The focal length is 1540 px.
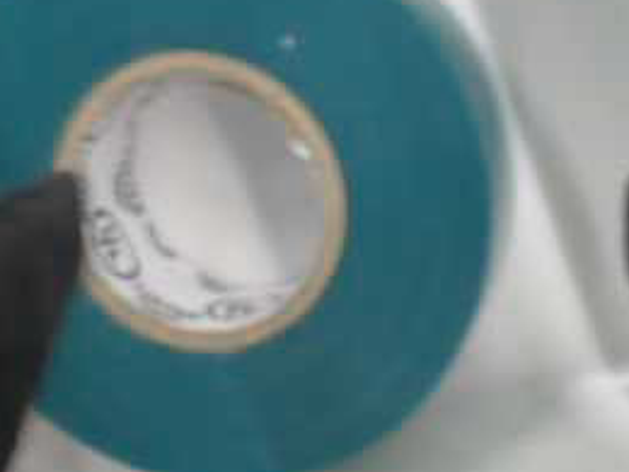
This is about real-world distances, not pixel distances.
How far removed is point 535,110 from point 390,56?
0.030 meters

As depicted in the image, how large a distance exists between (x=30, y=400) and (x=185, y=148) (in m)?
0.049

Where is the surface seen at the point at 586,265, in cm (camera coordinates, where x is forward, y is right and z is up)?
(19.0, 3.3, -0.4)

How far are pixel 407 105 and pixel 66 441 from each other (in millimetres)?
81

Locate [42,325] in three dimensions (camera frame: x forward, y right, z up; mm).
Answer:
(159, -28, -9)

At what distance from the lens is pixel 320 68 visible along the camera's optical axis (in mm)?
165

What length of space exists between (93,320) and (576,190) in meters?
0.060

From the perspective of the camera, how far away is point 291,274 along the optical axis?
7.72 inches

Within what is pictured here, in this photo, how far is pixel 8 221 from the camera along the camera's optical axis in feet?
0.476

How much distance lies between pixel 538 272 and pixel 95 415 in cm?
5.7

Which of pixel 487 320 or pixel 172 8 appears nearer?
pixel 172 8

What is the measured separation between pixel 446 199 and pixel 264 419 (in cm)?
3.4

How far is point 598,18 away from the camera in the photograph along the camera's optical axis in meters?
0.181

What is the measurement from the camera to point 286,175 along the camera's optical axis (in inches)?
7.66

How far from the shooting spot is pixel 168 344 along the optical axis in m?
0.178

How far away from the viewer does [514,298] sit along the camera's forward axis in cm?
19.5

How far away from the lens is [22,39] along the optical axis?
17.4 centimetres

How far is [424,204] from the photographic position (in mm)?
166

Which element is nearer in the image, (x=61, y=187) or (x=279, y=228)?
(x=61, y=187)

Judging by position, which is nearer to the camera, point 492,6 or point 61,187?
point 61,187

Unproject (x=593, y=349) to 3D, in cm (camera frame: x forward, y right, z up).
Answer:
(19.5, 3.5, -1.4)
